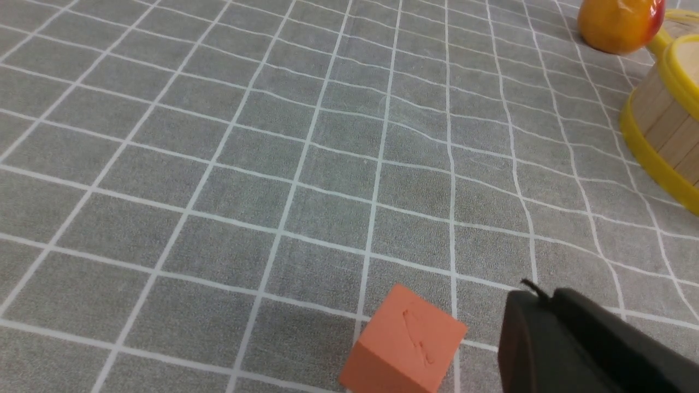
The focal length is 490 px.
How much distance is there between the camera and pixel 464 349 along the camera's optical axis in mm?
240

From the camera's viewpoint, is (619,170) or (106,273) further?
(619,170)

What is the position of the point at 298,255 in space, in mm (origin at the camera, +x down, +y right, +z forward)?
(27, -28, 254)

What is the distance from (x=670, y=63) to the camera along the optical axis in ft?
1.248

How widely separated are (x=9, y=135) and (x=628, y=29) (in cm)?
52.6

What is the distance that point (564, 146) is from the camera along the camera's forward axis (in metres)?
0.380

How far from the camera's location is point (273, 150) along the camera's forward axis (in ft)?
0.994

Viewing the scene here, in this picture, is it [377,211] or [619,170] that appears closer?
[377,211]

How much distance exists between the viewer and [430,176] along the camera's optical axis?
320 mm

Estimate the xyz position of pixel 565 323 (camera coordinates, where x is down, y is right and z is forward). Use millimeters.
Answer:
(24, 42, 99)

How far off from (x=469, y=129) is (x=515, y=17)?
234 mm

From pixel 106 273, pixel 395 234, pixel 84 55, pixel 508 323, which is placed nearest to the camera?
pixel 508 323

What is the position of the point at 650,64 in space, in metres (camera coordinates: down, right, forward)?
(-0.148, 0.318, 0.529)

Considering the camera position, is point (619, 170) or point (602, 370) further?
point (619, 170)

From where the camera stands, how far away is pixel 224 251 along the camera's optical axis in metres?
0.245

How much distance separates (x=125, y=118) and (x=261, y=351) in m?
0.168

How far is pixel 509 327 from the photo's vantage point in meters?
0.112

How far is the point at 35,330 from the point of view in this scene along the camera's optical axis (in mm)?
199

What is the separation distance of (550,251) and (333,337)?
150 mm

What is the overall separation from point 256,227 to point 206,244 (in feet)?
0.091

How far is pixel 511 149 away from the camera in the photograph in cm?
36.1

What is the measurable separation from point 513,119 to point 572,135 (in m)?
0.049

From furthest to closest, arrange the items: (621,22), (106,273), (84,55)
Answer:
(621,22)
(84,55)
(106,273)
